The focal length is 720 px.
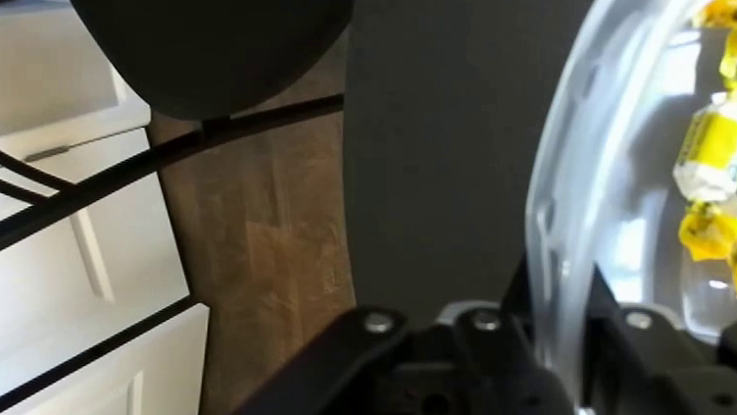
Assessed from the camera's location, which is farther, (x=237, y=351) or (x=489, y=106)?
(x=237, y=351)

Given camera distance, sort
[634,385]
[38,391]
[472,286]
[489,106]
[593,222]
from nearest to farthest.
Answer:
1. [634,385]
2. [593,222]
3. [489,106]
4. [472,286]
5. [38,391]

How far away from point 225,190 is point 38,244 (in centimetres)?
40.3

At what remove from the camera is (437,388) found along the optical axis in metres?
0.12

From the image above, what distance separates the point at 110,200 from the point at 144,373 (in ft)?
1.46

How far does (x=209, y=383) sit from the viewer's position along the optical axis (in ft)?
6.65

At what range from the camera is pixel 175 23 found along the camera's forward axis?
2.897 feet

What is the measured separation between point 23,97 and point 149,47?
0.71 metres

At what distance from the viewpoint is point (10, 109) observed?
1.48 m

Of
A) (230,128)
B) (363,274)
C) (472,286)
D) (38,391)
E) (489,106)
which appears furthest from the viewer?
(38,391)

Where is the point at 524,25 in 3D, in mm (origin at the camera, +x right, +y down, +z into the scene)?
(85, -99, 387)

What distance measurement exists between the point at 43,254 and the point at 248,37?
964 millimetres

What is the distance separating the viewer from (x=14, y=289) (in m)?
1.53

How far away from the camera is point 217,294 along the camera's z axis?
1.87 meters

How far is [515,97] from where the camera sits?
40.4cm

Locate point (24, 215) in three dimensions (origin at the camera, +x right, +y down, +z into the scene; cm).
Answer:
(-42.1, 1.0, 92.1)

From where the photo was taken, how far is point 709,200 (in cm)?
17.8

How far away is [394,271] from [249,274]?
1.31 metres

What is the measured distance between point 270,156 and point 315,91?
0.24 m

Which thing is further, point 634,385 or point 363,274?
point 363,274

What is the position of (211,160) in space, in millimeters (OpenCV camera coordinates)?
(-360, -108, 1701)

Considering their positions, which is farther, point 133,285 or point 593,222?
point 133,285

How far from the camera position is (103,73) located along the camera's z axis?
1.63m
